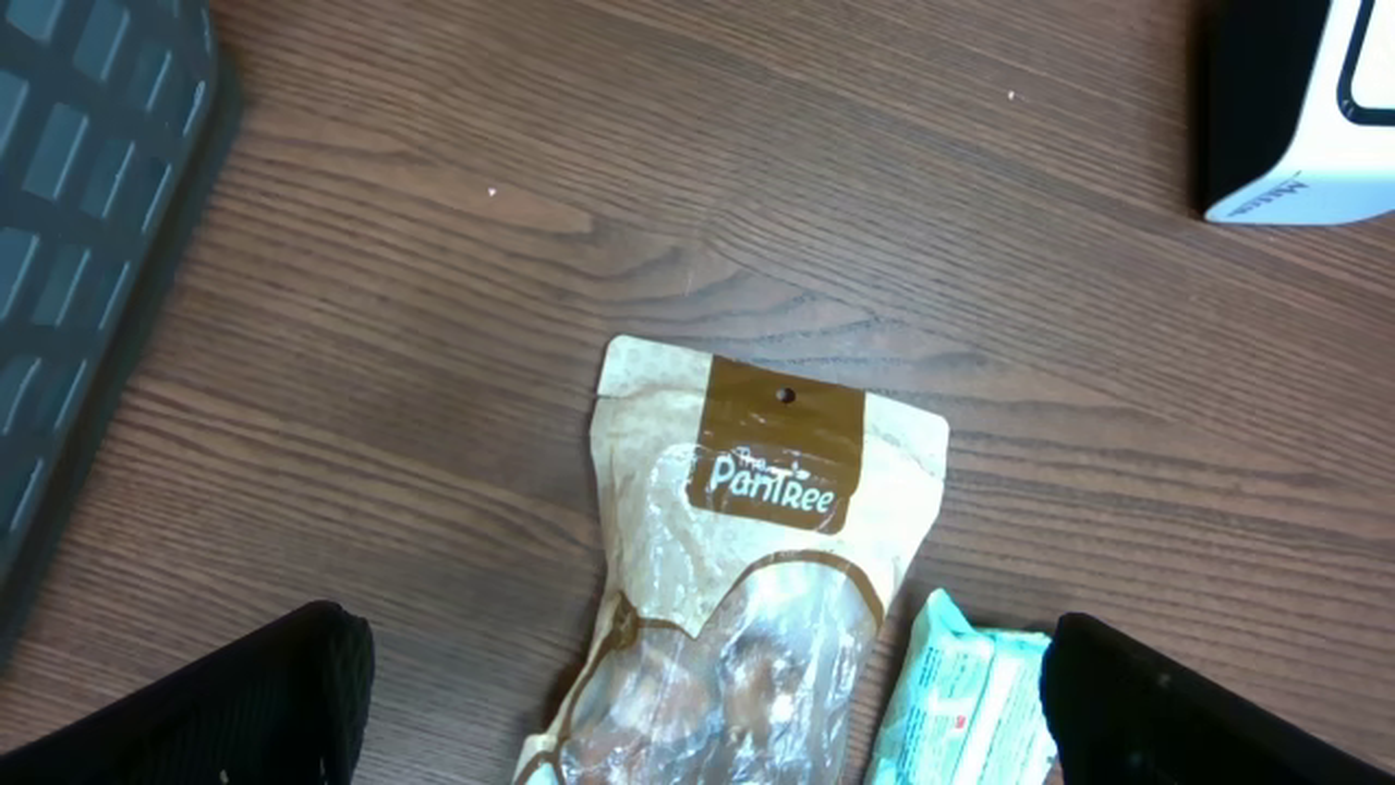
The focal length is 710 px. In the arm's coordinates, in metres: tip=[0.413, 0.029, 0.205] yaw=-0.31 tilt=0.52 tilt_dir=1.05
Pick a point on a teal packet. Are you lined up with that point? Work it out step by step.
Teal packet: pixel (966, 738)
Spot straight below the gripper: (640, 503)
Gap right in the picture ≈ 0.135 m
Gap up in the picture ≈ -0.096 m
Picture right, in the arm's axes = (cos(yaw), sin(yaw)) = (cos(-0.31), sin(-0.31)) = (0.952, -0.305)
Picture up, in the arm's axes = (-sin(yaw), cos(yaw)) = (0.305, 0.952)
Move = gap right · picture right + gap up · picture up = 0.135 · (0.952, -0.305) + (-0.096) · (0.305, 0.952) = (0.099, -0.133) m
Target = tip + move = (0.413, 0.029) + (0.099, -0.133) = (0.512, -0.104) m
Distance to move = √(0.099² + (-0.133)²) = 0.166 m
Lined up (within 0.02 m)? 0.166 ≥ 0.02, so no
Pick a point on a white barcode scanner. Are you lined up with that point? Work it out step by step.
White barcode scanner: pixel (1300, 151)
Spot straight below the gripper: (640, 503)
Gap right in the picture ≈ 0.257 m
Gap up in the picture ≈ 0.142 m
Picture right, in the arm's axes = (cos(yaw), sin(yaw)) = (cos(-0.31), sin(-0.31)) = (0.952, -0.305)
Picture up, in the arm's axes = (-sin(yaw), cos(yaw)) = (0.305, 0.952)
Move = gap right · picture right + gap up · picture up = 0.257 · (0.952, -0.305) + 0.142 · (0.305, 0.952) = (0.288, 0.057) m
Target = tip + move = (0.413, 0.029) + (0.288, 0.057) = (0.701, 0.086) m
Distance to move = √(0.288² + 0.057²) = 0.294 m
Lined up (within 0.02 m)? 0.294 ≥ 0.02, so no
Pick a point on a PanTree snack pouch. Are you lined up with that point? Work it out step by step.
PanTree snack pouch: pixel (772, 469)
Spot straight below the gripper: (640, 503)
Gap right in the picture ≈ 0.052 m
Gap up in the picture ≈ 0.014 m
Picture right, in the arm's axes = (cos(yaw), sin(yaw)) = (cos(-0.31), sin(-0.31)) = (0.952, -0.305)
Picture up, in the arm's axes = (-sin(yaw), cos(yaw)) = (0.305, 0.952)
Move = gap right · picture right + gap up · picture up = 0.052 · (0.952, -0.305) + 0.014 · (0.305, 0.952) = (0.054, -0.003) m
Target = tip + move = (0.413, 0.029) + (0.054, -0.003) = (0.467, 0.026) m
Distance to move = √(0.054² + (-0.003)²) = 0.054 m
Lined up (within 0.02 m)? 0.054 ≥ 0.02, so no
